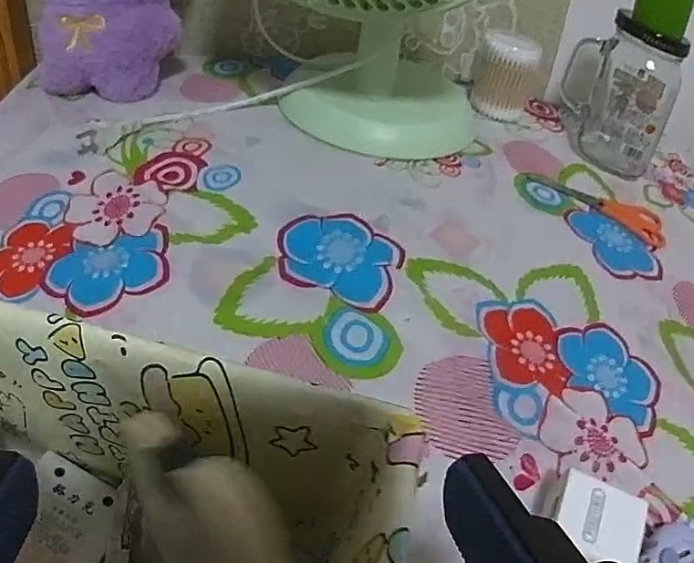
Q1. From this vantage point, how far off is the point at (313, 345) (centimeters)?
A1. 28.2 cm

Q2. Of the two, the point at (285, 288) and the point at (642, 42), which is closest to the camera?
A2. The point at (285, 288)

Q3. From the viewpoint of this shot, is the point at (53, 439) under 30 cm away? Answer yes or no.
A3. Yes

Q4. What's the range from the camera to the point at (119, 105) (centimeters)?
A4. 44.2 cm

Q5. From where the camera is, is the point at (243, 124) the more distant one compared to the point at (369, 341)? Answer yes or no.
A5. Yes

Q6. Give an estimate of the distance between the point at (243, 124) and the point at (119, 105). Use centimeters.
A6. 11.4 cm

